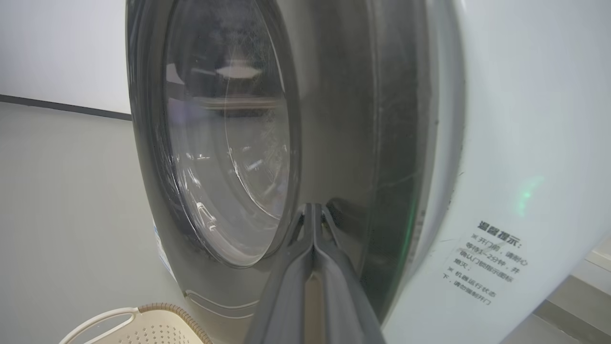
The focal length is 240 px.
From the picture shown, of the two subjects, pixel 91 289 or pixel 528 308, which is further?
pixel 91 289

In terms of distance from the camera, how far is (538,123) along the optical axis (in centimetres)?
8.3

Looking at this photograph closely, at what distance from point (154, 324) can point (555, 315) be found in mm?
1095

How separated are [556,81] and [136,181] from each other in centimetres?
105.7

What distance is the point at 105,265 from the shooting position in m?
0.557

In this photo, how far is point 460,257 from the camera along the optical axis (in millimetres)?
109

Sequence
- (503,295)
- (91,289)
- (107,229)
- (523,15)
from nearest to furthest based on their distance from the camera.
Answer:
(523,15) → (503,295) → (91,289) → (107,229)

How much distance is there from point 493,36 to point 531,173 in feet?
0.174

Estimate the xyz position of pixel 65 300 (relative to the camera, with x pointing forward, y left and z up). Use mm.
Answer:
(465, 498, -271)

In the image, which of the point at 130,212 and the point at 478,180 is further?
the point at 130,212

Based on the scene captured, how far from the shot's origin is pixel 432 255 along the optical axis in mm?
116

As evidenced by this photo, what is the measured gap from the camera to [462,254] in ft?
0.355

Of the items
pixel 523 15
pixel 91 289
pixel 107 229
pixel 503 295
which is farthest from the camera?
pixel 107 229

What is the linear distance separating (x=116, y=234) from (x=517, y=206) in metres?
0.836

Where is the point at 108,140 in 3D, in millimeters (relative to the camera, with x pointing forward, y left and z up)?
(1053, 894, 139)

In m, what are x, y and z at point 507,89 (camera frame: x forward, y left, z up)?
(0.086, -0.077, 0.031)

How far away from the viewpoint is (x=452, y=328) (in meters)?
0.120

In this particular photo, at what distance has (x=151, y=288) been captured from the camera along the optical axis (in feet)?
1.755

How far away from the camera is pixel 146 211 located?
75.0cm

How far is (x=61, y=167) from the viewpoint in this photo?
0.838 m

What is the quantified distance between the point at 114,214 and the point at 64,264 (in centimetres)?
19.6

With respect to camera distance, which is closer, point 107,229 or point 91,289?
point 91,289
